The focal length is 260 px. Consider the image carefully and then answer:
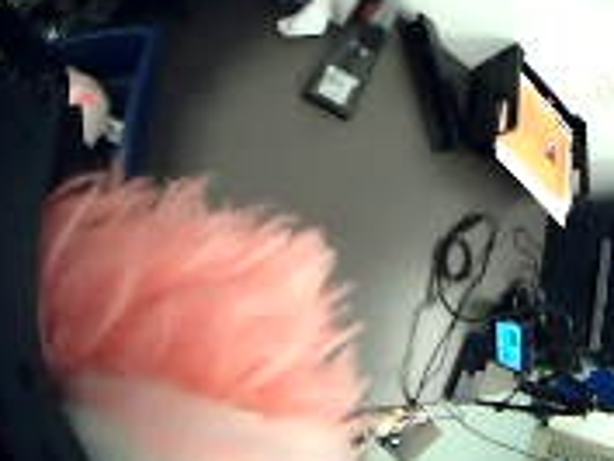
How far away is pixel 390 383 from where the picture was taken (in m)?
0.41

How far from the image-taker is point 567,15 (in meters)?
0.20

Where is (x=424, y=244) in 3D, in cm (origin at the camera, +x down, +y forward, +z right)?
(2.9, 43.2, 20.3)

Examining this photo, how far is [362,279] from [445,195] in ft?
0.74

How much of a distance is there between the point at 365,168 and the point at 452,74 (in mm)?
330

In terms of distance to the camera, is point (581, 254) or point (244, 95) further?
point (581, 254)

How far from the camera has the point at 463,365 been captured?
1.417 ft

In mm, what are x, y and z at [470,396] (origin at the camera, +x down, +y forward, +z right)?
(374, 436, 303)

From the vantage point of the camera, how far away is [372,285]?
16.15 inches

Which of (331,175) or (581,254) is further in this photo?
(581,254)

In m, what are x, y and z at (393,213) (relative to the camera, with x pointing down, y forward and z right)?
(-0.027, 0.419, 0.141)

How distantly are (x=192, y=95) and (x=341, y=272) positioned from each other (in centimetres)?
33.7

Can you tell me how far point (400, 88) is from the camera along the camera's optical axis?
42.2 cm

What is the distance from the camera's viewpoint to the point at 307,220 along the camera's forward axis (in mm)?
389

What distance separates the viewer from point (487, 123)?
0.38 meters

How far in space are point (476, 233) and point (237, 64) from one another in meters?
0.54

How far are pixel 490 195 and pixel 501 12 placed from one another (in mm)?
400

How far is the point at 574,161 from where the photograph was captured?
0.41 m

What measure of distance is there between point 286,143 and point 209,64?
0.17 metres

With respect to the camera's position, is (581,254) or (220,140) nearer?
(220,140)

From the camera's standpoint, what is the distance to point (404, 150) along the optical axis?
0.42 m
